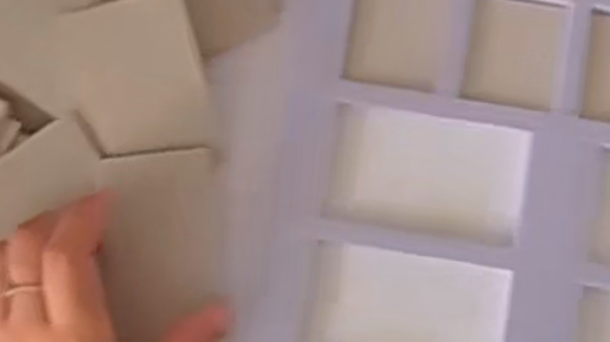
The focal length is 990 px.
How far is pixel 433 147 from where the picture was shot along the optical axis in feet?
1.532

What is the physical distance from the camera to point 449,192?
46.6 cm

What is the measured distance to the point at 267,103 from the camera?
18.14 inches

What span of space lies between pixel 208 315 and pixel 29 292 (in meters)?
0.081

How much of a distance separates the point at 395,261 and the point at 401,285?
0.011 metres

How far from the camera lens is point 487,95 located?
474 mm

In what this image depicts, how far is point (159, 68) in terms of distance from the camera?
44.1 centimetres

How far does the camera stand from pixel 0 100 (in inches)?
16.97

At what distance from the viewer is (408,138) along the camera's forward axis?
46.7 centimetres

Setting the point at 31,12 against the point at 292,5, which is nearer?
the point at 31,12

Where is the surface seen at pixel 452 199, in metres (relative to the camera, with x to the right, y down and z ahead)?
(0.068, 0.013, 0.466)

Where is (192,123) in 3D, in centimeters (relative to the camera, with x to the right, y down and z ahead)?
(-5.1, -2.2, 45.1)

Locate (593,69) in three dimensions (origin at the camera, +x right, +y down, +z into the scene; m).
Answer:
(0.136, -0.048, 0.477)

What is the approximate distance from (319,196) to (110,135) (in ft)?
0.329

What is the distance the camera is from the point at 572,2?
47.6 centimetres

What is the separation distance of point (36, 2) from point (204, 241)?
131 millimetres

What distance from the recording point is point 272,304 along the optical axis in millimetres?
454

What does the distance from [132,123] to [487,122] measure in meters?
0.165

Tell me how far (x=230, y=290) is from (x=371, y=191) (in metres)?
0.080
